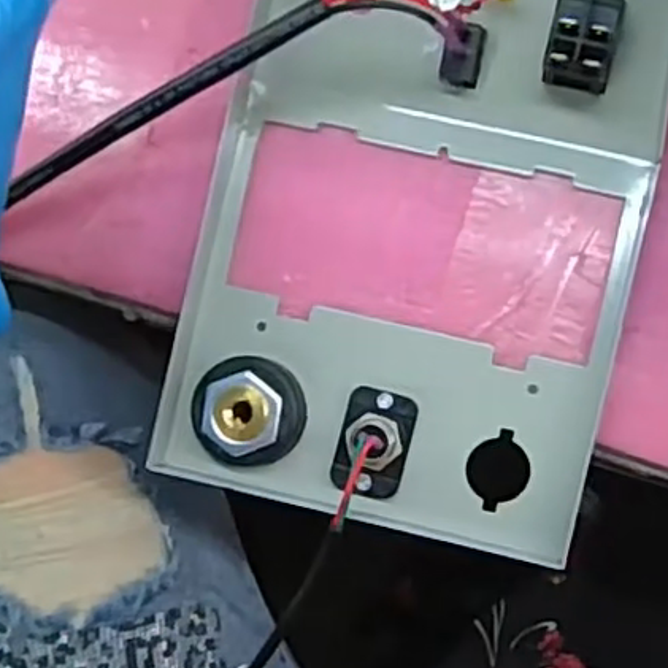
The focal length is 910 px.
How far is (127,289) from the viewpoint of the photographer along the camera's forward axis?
349 mm

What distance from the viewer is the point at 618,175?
1.029ft

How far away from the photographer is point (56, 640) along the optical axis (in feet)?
1.27

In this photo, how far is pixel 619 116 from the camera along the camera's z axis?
0.31m

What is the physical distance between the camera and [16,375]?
0.39m

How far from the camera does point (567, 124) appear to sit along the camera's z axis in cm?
31.9

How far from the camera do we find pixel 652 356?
12.43 inches

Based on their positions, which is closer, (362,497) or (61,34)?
(362,497)

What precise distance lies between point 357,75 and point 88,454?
18.4 cm

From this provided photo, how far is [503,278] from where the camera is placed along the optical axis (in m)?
0.32

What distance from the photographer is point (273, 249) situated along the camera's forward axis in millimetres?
341

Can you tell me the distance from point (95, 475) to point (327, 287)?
13.1cm

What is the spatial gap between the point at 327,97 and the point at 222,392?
11.1cm

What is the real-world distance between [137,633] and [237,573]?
0.212ft

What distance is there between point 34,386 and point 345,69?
0.18 metres

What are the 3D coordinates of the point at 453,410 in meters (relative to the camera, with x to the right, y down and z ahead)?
(0.043, 0.027, 0.321)

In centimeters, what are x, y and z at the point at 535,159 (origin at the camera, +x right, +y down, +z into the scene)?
(7.2, -6.1, 32.3)

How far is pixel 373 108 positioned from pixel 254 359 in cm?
9.8

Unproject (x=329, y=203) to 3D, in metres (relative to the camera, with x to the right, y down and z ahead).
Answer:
(0.000, -0.046, 0.340)

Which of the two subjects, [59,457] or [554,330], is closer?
[554,330]

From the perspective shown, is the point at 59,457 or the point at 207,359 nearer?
the point at 207,359
